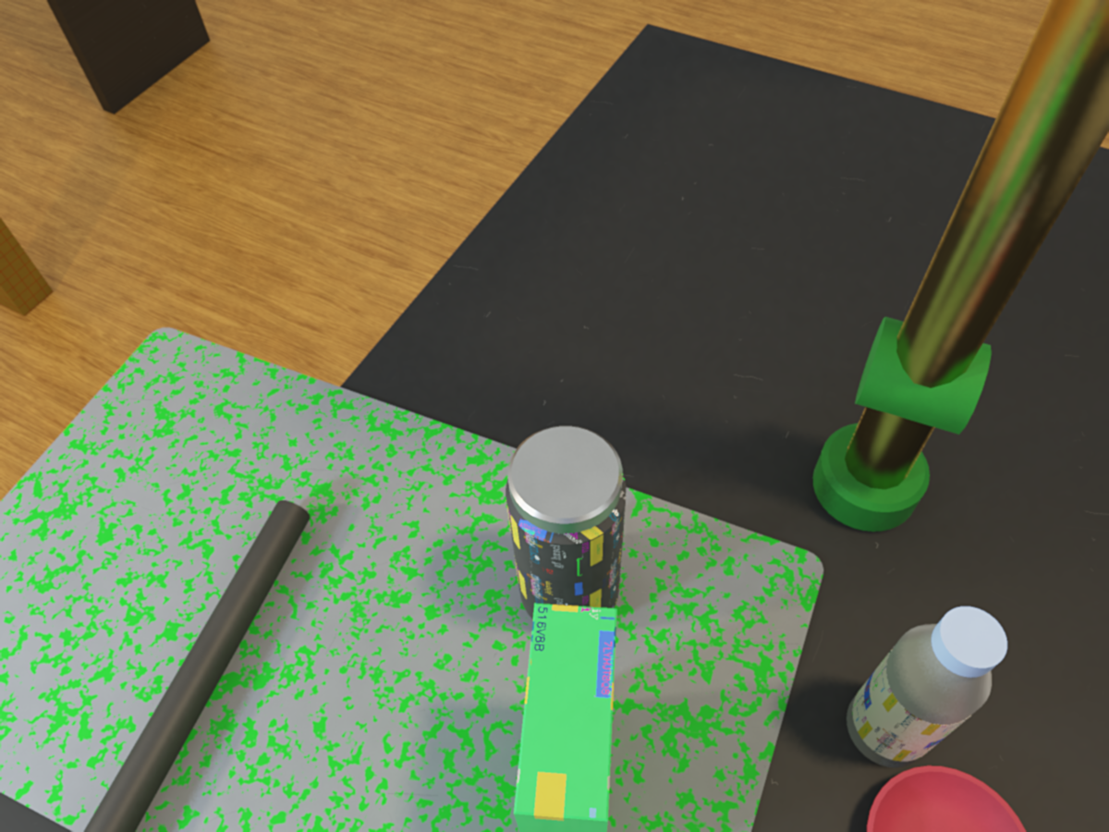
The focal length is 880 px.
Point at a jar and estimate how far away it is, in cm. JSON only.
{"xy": [566, 518], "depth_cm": 44.8}
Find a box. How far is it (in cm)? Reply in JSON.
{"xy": [567, 721], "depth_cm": 37.8}
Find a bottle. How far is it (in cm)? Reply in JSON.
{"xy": [926, 687], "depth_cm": 43.6}
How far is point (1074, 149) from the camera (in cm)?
35.3
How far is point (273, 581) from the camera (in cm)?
58.5
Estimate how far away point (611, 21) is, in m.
2.410
